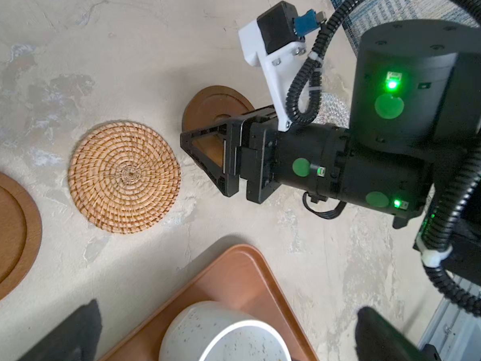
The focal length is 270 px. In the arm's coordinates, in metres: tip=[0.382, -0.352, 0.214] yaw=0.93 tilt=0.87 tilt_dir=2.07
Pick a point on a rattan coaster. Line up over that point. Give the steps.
Rattan coaster: pixel (125, 168)
Spot straight below the gripper: (132, 282)
Offset right in the picture: about -0.017 m
Offset up in the picture: about 0.102 m
Picture right, in the arm's axes = (cos(yaw), sin(yaw)) = (cos(0.93), sin(0.93)) = (0.598, 0.802)
Picture up, in the arm's axes = (-sin(yaw), cos(yaw)) = (-0.802, 0.598)
Move = offset right * picture right + offset up * picture up = -0.017 * (0.598, 0.802) + 0.102 * (-0.802, 0.598) = (-0.092, 0.047) m
Target = tip + move = (0.382, -0.352) + (-0.092, 0.047) = (0.290, -0.305) m
Distance to move = sqrt((-0.092)^2 + 0.047^2) = 0.103 m
Lined up before the move (within 0.02 m)? 0.103 >= 0.02, so no
